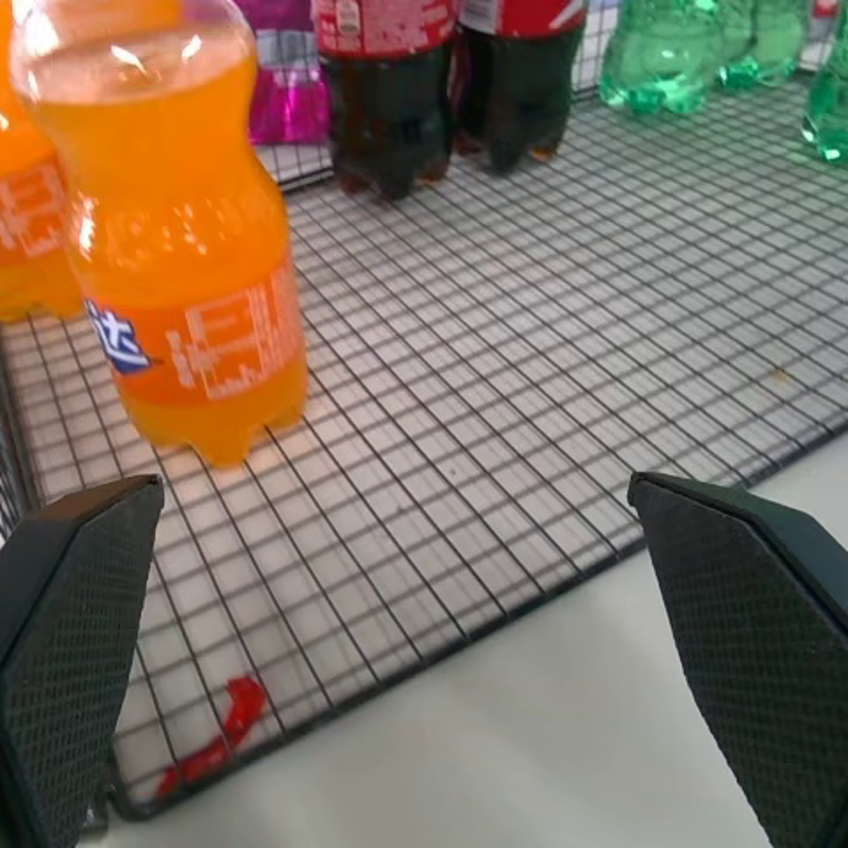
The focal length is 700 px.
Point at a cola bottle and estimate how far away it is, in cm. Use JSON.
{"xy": [382, 48], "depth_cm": 28.6}
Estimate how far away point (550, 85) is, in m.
0.318
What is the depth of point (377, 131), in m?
0.313
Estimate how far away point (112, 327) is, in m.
0.190
